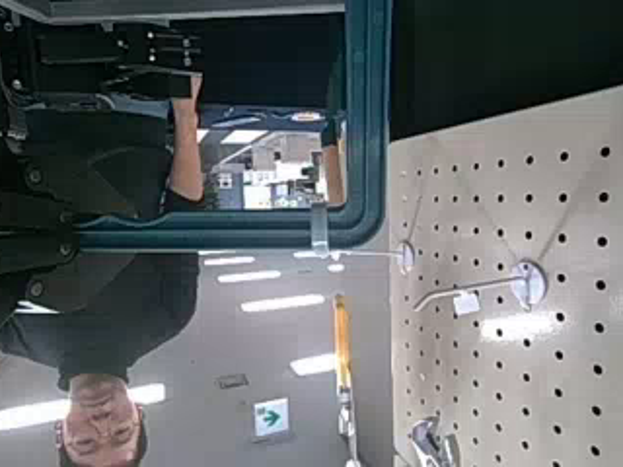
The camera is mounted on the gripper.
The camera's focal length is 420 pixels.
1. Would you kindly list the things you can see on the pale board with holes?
There are metal hooks on round bases, a small white tag and a shiny metallic object near the bottom.
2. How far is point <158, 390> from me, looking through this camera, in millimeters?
3160
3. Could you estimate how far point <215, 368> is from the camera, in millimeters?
3305
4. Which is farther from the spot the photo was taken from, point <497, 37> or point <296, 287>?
point <296, 287>
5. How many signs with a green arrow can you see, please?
There is one sign with a green arrow.
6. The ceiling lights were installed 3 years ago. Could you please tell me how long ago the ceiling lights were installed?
The ceiling lights were installed 3 years ago.
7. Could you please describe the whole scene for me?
The view is upside down and shows an indoor space with bright ceiling lights and a person in dark clothing on the left. A teal frame-like object fills much of the upper part, beside dark gripper parts. On the right is a pale board full of holes with metal hooks on it.
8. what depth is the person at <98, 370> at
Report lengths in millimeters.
1121
